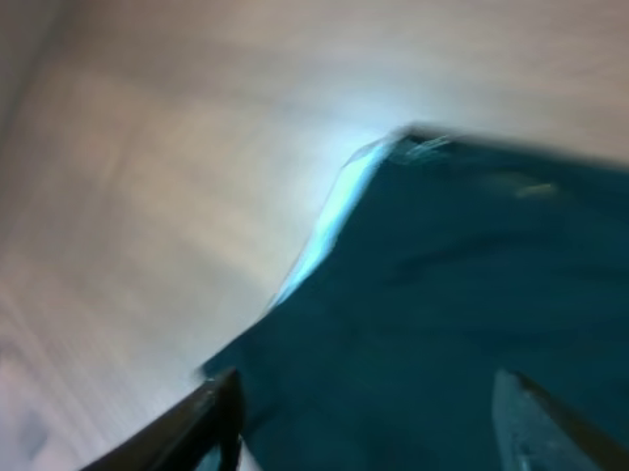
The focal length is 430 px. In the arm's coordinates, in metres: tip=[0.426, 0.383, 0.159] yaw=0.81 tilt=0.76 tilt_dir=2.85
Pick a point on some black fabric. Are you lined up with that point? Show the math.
Black fabric: pixel (599, 279)
Going straight down, the gripper lands at: (491, 357)
Error right in the image ≈ 0.060 m
Error up in the image ≈ 0.042 m
Image right, in the arm's axes = (cos(yaw), sin(yaw)) = (cos(0.81), sin(0.81)) = (0.689, 0.724)
Image up, in the arm's axes = (-sin(yaw), cos(yaw)) = (-0.724, 0.689)
Move = error right × image right + error up × image up = 0.060 × (0.689, 0.724) + 0.042 × (-0.724, 0.689) = (0.011, 0.072) m
Target = tip + move = (0.426, 0.383) + (0.011, 0.072) = (0.437, 0.455) m
Distance to move = √(0.011² + 0.072²) = 0.073 m
Lined up (within 0.02 m)? 0.073 ≥ 0.02, so no
